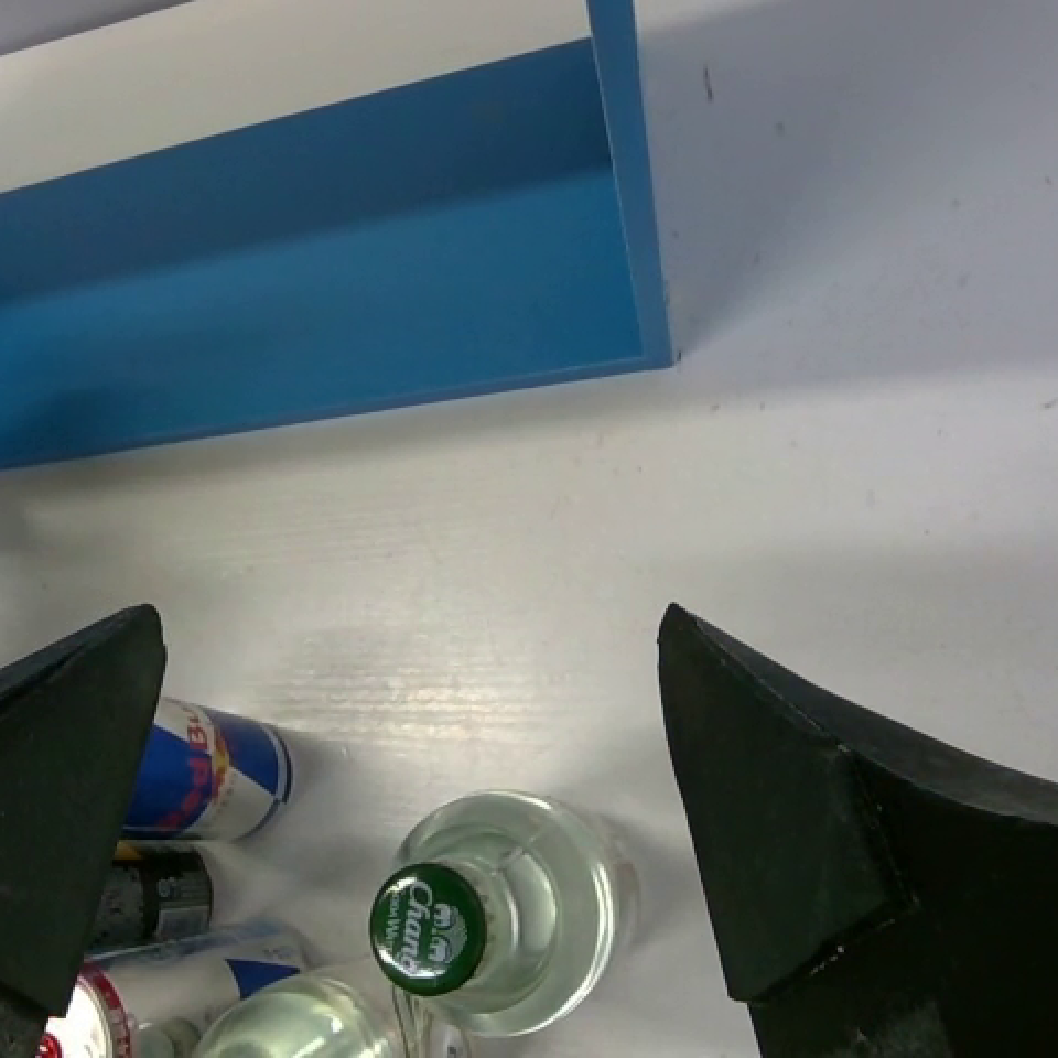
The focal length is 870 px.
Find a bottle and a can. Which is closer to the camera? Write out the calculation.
Bottle: at (503, 913), depth ≈ 19.6 cm
Can: at (214, 772), depth ≈ 32.5 cm
Comparison: 19.6 < 32.5
Answer: bottle
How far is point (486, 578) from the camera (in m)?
0.388
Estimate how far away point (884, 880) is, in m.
0.071
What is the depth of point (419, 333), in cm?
43.2
